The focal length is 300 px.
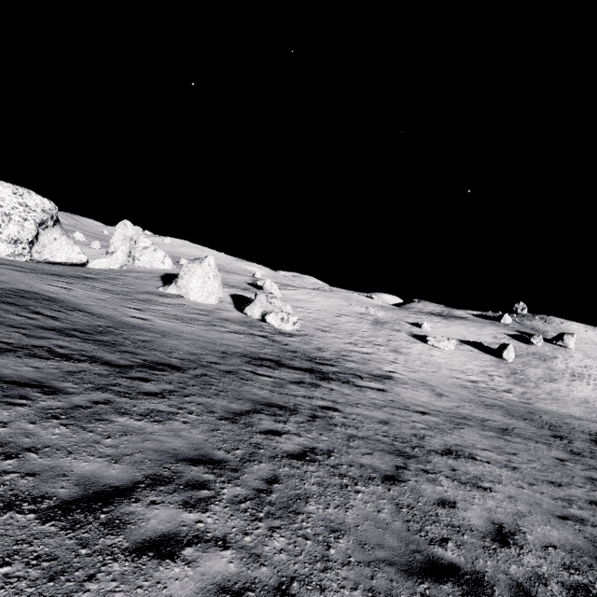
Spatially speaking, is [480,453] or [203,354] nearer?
[480,453]

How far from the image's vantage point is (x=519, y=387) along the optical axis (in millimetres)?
29953

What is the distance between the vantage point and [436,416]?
13.9 metres

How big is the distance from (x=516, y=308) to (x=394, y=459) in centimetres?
8588

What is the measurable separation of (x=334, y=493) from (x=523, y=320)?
80025mm

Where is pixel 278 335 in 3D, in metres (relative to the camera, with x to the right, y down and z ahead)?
(-1.61, 2.96, 23.97)

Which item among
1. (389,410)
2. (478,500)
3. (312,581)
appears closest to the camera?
(312,581)

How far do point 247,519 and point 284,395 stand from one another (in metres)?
6.47

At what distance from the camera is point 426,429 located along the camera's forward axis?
11.5m

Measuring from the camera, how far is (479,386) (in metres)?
28.2

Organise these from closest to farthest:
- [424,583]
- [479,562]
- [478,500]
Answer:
[424,583] < [479,562] < [478,500]

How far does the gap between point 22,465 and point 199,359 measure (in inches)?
326

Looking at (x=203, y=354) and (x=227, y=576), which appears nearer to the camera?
(x=227, y=576)

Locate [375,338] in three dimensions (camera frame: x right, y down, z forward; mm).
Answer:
(9112, 4694, 35344)

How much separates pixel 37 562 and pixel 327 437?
20.7 ft

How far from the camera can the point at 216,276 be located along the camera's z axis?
3077cm

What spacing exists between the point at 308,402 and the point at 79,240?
7306 cm

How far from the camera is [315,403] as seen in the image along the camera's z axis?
35.9ft

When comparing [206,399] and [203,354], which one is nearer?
[206,399]

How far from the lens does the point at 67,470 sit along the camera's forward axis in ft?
14.0

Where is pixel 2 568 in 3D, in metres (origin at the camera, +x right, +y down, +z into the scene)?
(-2.80, 2.55, 2.82)

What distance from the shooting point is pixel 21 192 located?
1169 inches

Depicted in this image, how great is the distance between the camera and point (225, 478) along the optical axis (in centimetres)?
516
